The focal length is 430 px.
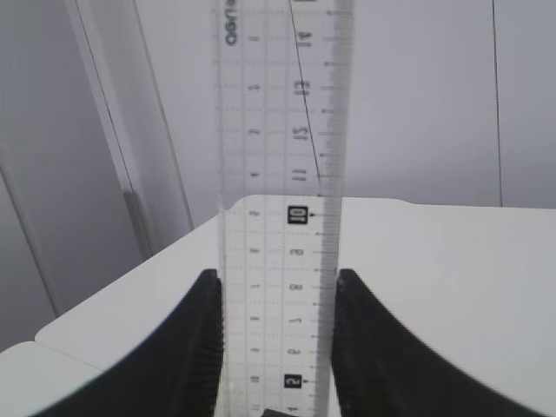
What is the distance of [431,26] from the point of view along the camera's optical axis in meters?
0.812

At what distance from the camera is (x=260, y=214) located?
103 mm

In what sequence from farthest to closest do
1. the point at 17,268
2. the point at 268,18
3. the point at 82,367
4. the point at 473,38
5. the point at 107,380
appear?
1. the point at 17,268
2. the point at 473,38
3. the point at 82,367
4. the point at 268,18
5. the point at 107,380

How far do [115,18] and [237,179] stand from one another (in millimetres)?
1274

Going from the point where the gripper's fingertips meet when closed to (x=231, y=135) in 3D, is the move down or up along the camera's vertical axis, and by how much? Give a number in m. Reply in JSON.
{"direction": "up", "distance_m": 0.038}

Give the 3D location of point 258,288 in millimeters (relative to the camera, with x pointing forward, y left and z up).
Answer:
(108, 5, -25)

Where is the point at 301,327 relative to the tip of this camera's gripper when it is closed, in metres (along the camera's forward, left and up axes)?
(-0.011, -0.007, -0.009)

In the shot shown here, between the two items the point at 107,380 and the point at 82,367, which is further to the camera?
the point at 82,367

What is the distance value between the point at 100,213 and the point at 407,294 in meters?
1.056

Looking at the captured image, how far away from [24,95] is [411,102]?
936 millimetres

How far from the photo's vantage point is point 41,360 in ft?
1.995

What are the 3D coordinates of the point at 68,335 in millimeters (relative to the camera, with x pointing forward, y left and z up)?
(658, 323, -220)

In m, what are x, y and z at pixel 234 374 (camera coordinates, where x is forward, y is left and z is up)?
(0.117, 0.012, -0.050)

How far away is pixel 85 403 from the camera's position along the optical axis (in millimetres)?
63

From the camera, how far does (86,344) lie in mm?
623

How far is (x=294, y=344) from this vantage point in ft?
0.367

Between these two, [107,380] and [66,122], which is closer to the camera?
[107,380]

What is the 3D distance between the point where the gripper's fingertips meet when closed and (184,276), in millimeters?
680

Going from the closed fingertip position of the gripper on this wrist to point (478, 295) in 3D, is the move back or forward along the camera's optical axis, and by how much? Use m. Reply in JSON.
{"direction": "forward", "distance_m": 0.425}

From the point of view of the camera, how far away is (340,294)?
100 millimetres

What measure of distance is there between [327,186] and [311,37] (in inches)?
1.32

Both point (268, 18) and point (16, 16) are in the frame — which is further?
point (16, 16)

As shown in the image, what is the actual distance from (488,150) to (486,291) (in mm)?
397

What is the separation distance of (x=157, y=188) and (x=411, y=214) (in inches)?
35.72

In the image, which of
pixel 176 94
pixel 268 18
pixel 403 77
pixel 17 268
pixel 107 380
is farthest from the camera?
pixel 176 94

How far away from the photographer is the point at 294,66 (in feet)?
0.310

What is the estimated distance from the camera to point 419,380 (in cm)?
6.8
